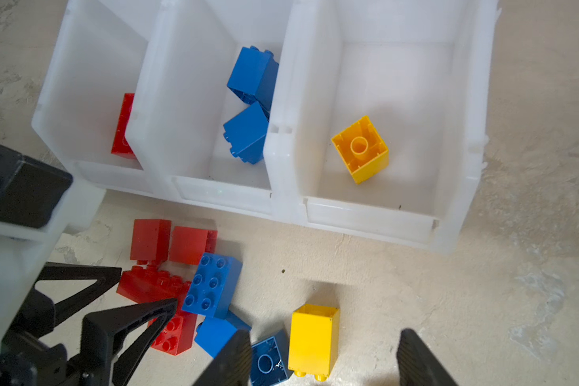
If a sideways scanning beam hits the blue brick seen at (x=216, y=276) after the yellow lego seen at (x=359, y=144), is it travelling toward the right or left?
Left
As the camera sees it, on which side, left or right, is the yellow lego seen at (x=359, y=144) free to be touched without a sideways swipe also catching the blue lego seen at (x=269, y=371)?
Right
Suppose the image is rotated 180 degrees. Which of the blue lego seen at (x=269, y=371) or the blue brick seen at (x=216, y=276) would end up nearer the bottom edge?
The blue brick
